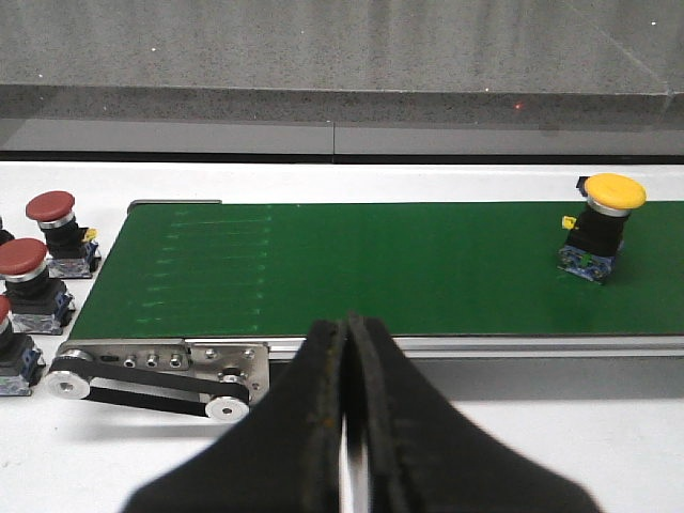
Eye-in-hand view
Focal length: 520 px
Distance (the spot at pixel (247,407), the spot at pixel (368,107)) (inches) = 14.7
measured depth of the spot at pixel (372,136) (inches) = 24.6
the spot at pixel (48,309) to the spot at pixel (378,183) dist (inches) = 14.0
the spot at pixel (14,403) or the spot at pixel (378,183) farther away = spot at pixel (378,183)
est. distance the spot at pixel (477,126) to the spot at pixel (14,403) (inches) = 20.5
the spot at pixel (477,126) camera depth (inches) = 24.3
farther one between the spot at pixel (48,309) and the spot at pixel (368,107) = spot at pixel (368,107)
